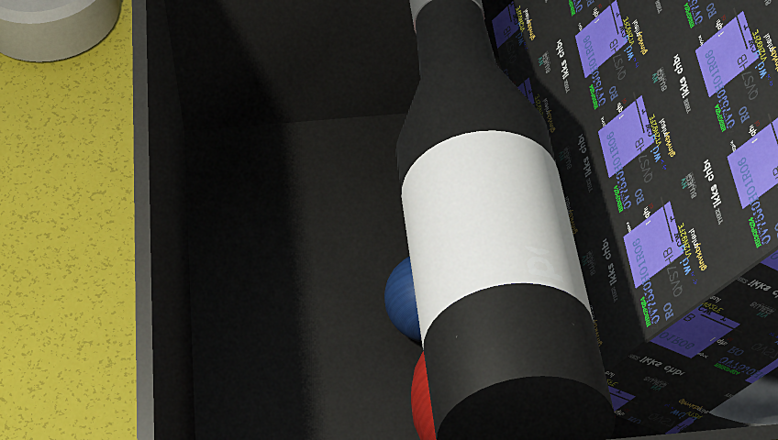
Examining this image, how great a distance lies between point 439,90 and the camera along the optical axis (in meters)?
0.650

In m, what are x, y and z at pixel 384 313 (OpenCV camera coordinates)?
(-0.002, 0.042, 0.762)

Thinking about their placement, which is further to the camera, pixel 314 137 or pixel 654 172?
pixel 314 137

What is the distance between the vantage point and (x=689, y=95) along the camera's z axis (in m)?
0.639

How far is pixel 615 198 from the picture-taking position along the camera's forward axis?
653 mm

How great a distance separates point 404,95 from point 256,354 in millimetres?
156

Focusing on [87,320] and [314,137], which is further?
[314,137]

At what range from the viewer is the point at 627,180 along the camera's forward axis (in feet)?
2.136

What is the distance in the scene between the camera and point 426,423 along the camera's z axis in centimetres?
66.8

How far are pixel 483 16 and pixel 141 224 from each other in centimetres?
20.2

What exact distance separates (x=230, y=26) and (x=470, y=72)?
0.529ft

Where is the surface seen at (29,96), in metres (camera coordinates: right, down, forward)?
(-0.178, -0.061, 0.849)

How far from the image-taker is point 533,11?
0.739 metres

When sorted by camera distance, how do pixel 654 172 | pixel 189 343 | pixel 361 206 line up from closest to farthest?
pixel 654 172
pixel 189 343
pixel 361 206

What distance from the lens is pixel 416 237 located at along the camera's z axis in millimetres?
616

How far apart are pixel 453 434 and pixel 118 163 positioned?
313 mm

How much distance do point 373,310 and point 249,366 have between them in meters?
0.062

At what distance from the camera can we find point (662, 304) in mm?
612

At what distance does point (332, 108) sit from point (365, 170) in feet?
0.122

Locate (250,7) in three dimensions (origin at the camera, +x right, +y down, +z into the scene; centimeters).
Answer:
(-6.2, -9.6, 77.0)

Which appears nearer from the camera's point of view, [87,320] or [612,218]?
[612,218]

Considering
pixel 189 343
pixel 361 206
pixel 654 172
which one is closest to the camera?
pixel 654 172

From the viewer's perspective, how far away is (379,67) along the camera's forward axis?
2.653 feet
